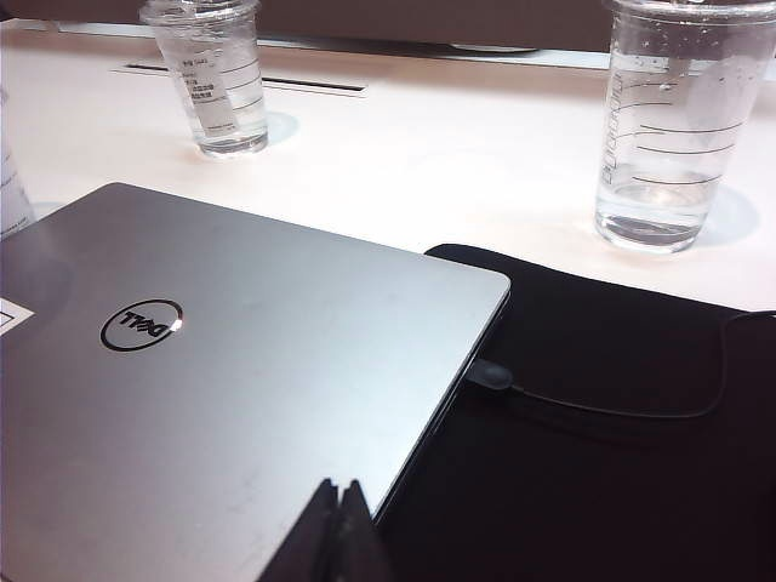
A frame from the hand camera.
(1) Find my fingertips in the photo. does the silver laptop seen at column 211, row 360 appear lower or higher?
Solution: In the photo, the silver laptop seen at column 211, row 360 appears higher than the fingertips.
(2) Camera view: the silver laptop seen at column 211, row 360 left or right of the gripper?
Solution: Left, I think.
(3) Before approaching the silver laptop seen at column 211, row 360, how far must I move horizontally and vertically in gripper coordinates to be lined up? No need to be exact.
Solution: You'd move 8 centimeters to the left and 8 centimeters down.
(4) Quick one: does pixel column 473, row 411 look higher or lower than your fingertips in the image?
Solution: In the image, pixel column 473, row 411 appears higher than the fingertips.
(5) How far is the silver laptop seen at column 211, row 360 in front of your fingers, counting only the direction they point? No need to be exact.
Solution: Roughly 14 centimeters.
